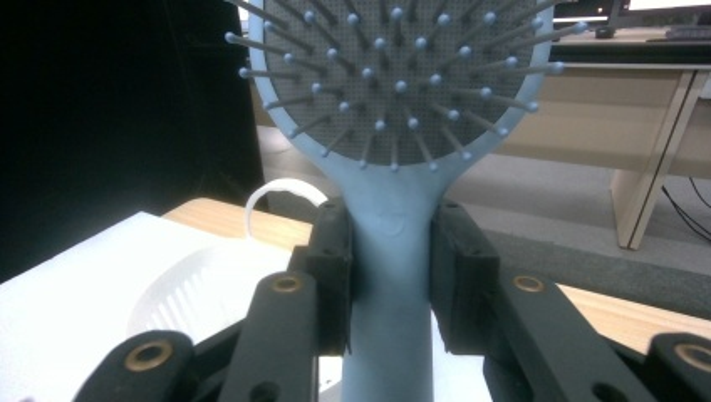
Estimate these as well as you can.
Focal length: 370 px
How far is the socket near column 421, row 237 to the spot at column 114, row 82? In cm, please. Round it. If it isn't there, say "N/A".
N/A
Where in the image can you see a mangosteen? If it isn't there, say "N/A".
N/A
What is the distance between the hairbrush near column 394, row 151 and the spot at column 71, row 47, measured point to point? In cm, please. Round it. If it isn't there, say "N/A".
I get 128 centimeters.
